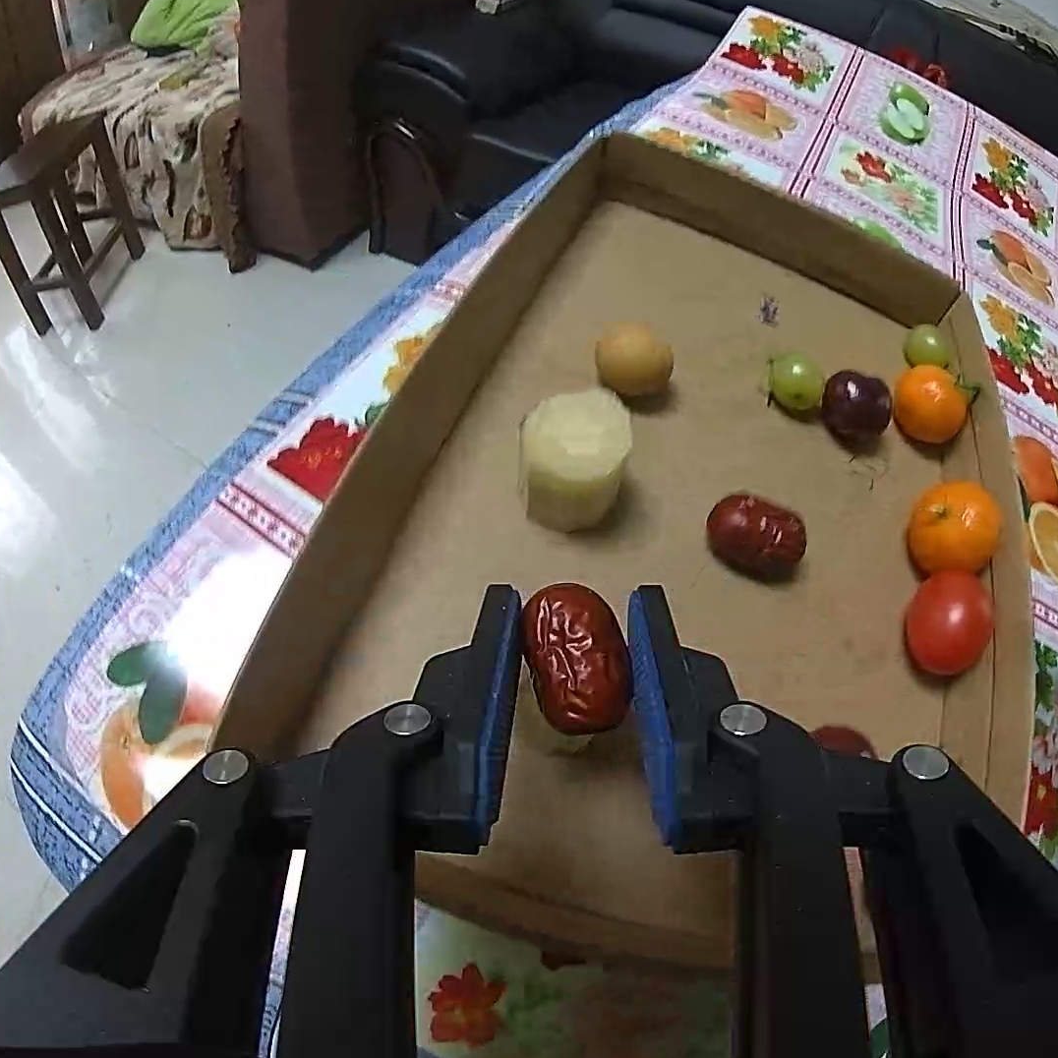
> distance the small tan fruit at column 635, row 359 and the pale cut cylinder at column 576, row 459
5.6 centimeters.
> distance the green grape at column 795, row 383 and the shallow cardboard box at column 415, row 389
13.8 centimeters.
> distance the tomato at column 950, row 621 and the wrinkled red date at column 576, row 656
12.7 centimeters.
> The small tan fruit at column 635, row 359 — how wide is it in reality?
2.7 centimeters.
> What is the distance between the camera and the green grape at column 795, row 383?
21.7 centimeters.
> How far does the pale cut cylinder at column 576, row 459 extend at its longest?
4.2 centimeters.
> the pale cut cylinder at column 576, row 459 how wide
2.9 centimeters.
> Which is farther out, the small tan fruit at column 635, row 359 or the shallow cardboard box at column 415, row 389?
The small tan fruit.
